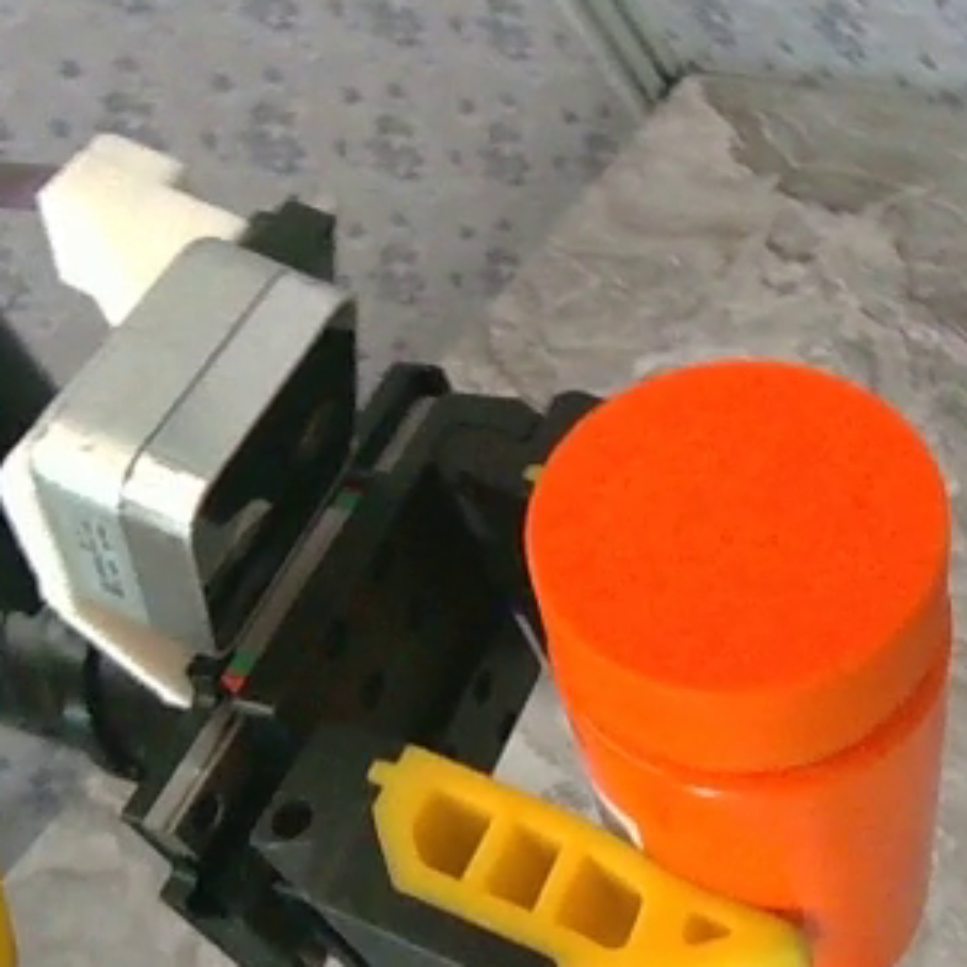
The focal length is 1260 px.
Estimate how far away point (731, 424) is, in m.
0.158
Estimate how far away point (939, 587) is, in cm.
14.2
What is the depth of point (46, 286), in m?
0.726
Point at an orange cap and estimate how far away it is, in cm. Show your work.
Position in the image: (738, 523)
Opposite edges: (533, 566), (946, 566)
Apparent span = 946 - 533 = 413 px
Actual span ≈ 4.7 cm
Depth = focal length × actual span / apparent span = 1260 × 4.7 / 413 = 14.3 cm
